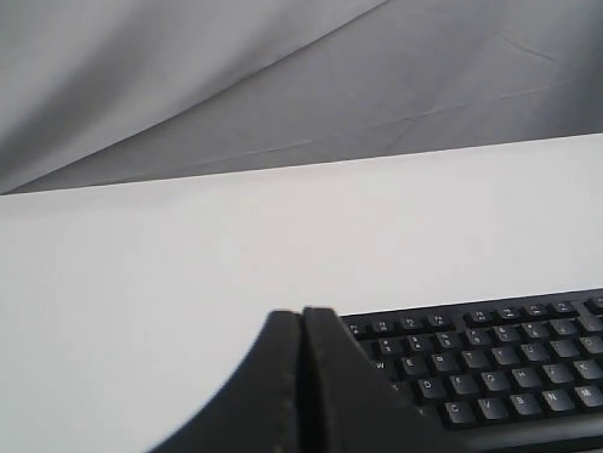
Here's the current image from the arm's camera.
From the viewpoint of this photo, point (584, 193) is 57.2 centimetres away.
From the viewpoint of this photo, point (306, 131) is 98.5 centimetres away.
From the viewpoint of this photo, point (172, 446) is 6.8 centimetres away.
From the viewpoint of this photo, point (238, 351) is 40.6 centimetres away.
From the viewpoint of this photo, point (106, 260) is 51.8 centimetres away.
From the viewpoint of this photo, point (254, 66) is 90.3 centimetres away.
